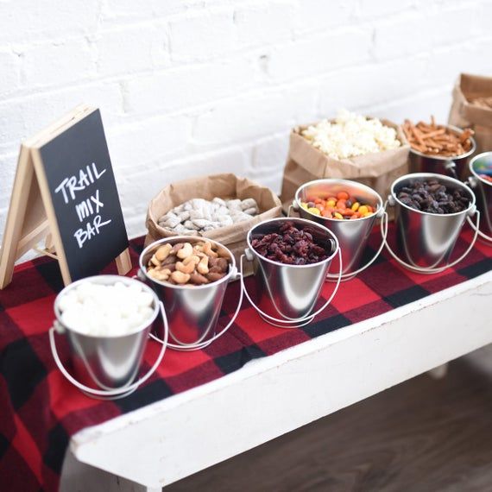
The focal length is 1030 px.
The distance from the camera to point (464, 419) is 5.8 feet.
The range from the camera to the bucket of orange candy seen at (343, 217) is 4.6 feet.
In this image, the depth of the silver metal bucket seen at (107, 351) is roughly 3.8 feet.
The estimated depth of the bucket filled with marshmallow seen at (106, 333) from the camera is 3.8 feet.
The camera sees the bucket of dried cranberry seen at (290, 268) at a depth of 4.1 feet.
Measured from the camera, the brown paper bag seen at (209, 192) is 4.8 feet away.
